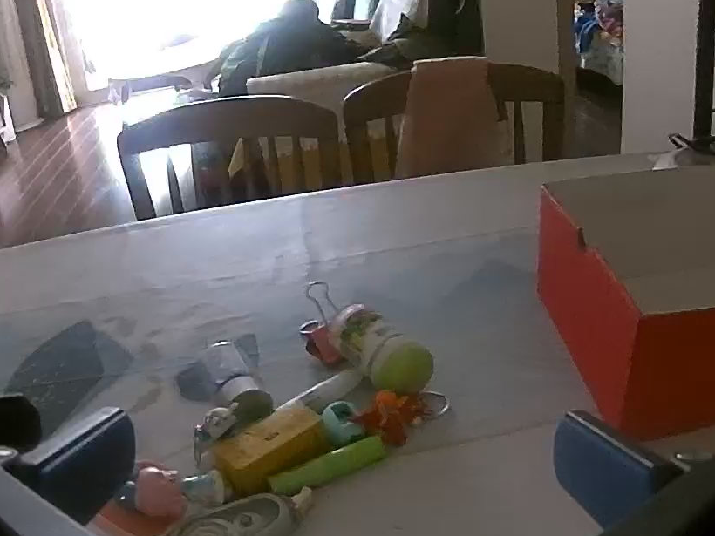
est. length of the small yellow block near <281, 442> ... 3 inches
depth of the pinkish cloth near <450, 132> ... 47 inches
